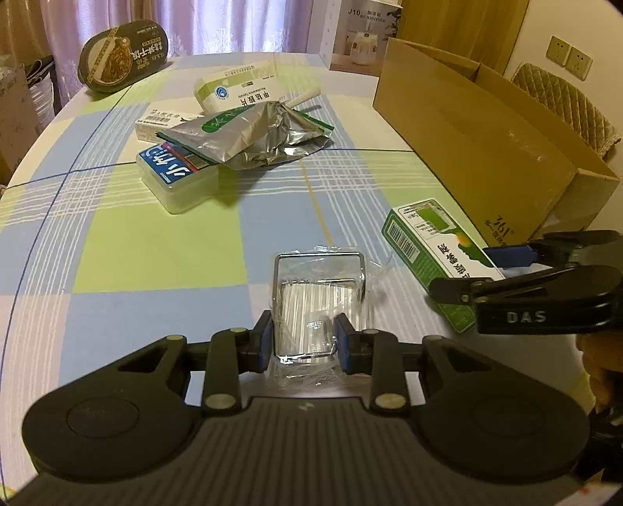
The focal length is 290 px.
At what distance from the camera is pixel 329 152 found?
0.329m

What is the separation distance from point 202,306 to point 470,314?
7.42 inches

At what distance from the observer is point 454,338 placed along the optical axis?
0.195m

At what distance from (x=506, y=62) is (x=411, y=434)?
1172 millimetres

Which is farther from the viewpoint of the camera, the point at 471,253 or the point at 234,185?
the point at 234,185

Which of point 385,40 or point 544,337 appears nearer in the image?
point 544,337

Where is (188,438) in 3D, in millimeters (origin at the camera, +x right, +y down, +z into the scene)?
(-24, 39, 46)

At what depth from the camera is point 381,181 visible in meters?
0.306

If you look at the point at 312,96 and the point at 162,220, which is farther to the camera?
the point at 312,96

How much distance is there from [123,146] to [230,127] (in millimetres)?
173

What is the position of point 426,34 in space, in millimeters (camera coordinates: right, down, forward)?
(337, -600, 602)

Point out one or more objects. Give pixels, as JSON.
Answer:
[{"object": "bagged wire hook", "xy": [317, 299]}]

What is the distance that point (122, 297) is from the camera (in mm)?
182

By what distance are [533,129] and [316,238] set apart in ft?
0.716

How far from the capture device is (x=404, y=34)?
0.598 m

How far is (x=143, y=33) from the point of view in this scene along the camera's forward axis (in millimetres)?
387

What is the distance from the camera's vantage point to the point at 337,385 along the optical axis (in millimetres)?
160

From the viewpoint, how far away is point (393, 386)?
66 mm
